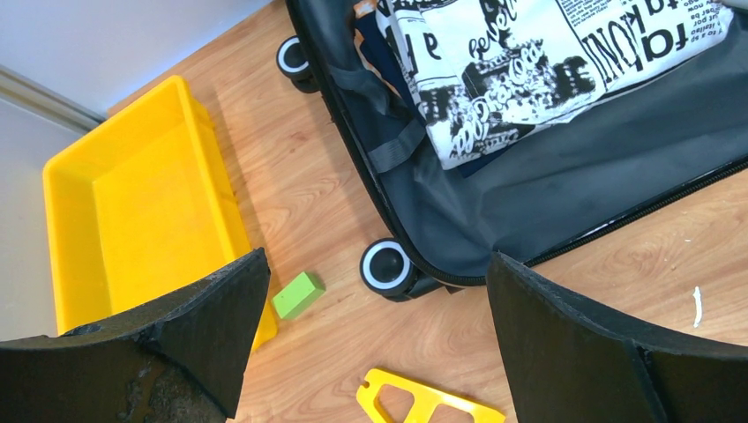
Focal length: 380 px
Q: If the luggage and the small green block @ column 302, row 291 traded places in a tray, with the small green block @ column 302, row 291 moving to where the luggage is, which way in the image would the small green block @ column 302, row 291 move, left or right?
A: right
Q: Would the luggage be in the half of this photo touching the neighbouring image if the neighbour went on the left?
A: no
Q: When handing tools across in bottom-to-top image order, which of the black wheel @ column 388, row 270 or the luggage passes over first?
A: the black wheel
